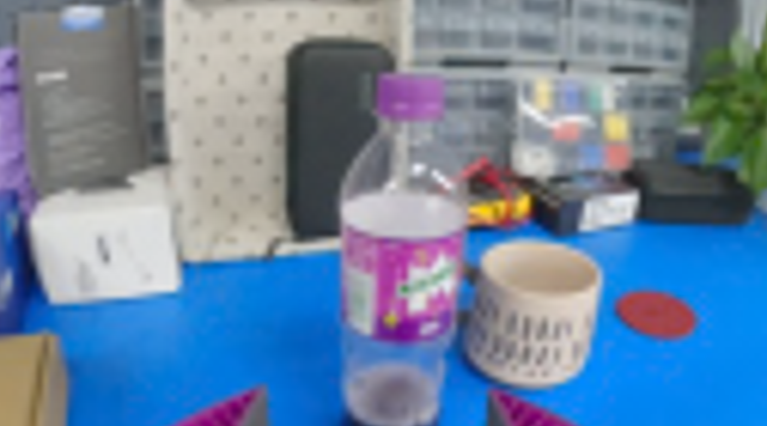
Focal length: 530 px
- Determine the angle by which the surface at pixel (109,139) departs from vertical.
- about 2 degrees
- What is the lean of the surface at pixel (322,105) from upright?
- about 3 degrees
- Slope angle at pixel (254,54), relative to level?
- about 90 degrees
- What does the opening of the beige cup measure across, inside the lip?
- about 3.4 inches
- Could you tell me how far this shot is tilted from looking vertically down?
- about 67 degrees
